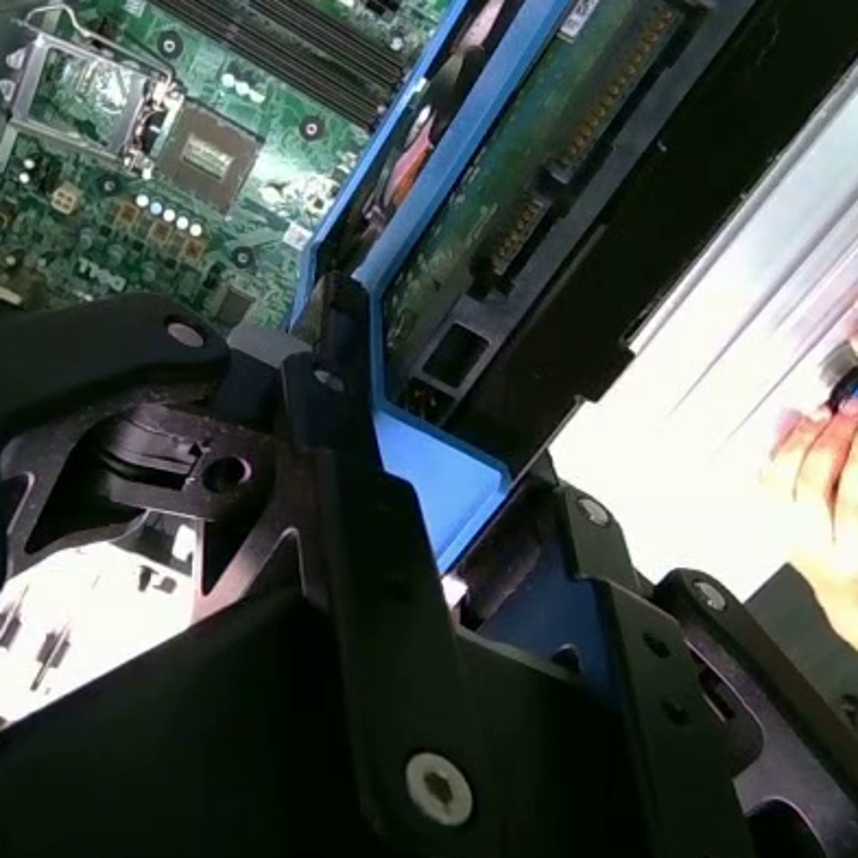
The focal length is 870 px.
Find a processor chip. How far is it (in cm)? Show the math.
Pixel: (208, 158)
Edges: (169, 136), (248, 178)
Apparent size = √((248 − 169)² + (178 − 136)²) = 89 px
Actual size ≈ 4.2 cm
Distance from the camera = focal length × actual size ÷ apparent size = 870 × 4.2 ÷ 89 = 41.1 cm
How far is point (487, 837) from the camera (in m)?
0.064
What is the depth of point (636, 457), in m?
0.517
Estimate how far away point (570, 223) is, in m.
0.122
